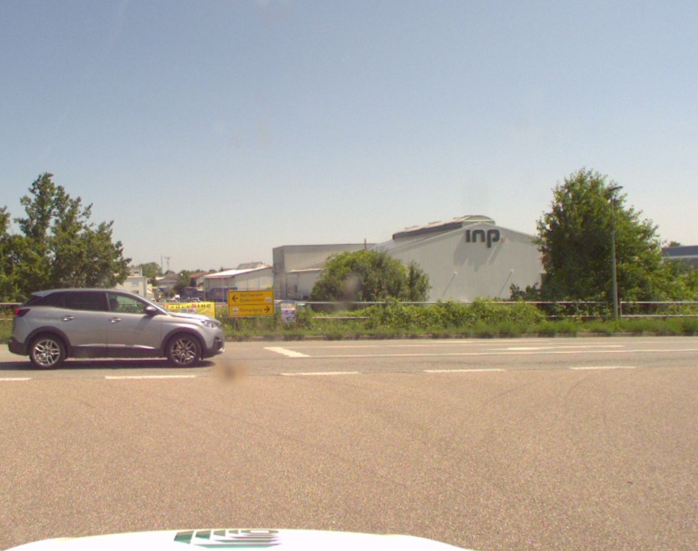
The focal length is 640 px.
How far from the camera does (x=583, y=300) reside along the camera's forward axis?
30.7 metres

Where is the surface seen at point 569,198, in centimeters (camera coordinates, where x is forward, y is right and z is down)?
(3223, 958, -344)

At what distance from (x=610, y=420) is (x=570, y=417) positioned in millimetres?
402

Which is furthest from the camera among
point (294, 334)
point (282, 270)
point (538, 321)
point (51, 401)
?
point (282, 270)

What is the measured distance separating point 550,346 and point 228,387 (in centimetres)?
1214

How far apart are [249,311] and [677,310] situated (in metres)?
20.1

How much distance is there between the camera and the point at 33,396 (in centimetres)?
839

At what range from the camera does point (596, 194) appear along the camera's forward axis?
31.3 m

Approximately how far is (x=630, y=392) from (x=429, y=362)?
4643 millimetres

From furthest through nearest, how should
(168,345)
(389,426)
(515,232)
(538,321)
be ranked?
(515,232) > (538,321) > (168,345) > (389,426)

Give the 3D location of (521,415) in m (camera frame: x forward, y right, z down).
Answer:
(8.20, 1.94, 1.65)

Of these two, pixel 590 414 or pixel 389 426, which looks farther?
pixel 590 414

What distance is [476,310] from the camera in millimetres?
27929

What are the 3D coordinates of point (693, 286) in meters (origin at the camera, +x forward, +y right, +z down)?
(35.74, 16.23, 0.55)

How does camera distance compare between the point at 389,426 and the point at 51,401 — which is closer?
the point at 389,426

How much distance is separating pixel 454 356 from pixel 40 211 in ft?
60.7

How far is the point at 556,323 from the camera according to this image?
86.4ft

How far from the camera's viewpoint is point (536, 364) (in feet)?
47.3

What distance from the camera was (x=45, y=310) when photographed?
1154 centimetres

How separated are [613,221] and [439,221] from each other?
42.8 meters

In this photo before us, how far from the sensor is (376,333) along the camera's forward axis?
23543 mm

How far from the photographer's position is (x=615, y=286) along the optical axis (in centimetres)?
3120

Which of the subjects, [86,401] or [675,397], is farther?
[675,397]
